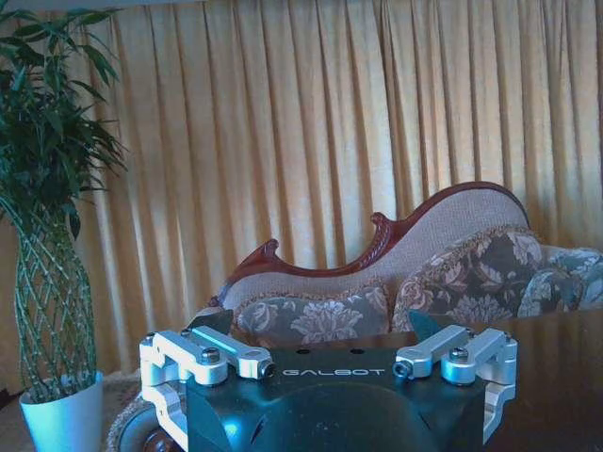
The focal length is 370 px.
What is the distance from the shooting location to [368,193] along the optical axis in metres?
2.436

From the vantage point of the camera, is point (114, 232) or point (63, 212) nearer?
point (63, 212)

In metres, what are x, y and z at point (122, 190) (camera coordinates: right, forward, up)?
(-1.149, 2.339, 0.248)

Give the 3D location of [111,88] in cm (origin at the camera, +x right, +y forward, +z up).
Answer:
(-118.3, 227.2, 87.5)

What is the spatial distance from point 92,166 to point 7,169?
0.475 metres

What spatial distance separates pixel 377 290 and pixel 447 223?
524mm

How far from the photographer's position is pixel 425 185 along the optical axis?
8.217 feet

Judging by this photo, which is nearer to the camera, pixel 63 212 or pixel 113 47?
pixel 63 212

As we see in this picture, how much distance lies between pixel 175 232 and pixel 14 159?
992 millimetres

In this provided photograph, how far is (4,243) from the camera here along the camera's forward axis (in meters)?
2.272

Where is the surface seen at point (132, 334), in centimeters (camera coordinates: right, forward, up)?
(-110.6, 238.4, -67.9)

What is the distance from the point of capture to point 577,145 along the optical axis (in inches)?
99.95

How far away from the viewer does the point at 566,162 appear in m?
2.546

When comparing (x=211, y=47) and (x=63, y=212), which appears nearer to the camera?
(x=63, y=212)

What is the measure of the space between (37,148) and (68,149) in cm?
11.4

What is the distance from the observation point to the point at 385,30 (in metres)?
2.384

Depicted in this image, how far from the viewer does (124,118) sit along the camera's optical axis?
2303mm

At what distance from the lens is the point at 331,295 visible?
1787mm

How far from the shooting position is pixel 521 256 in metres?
1.654

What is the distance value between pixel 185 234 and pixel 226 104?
2.837 feet

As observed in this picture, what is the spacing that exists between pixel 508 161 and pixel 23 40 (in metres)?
2.822
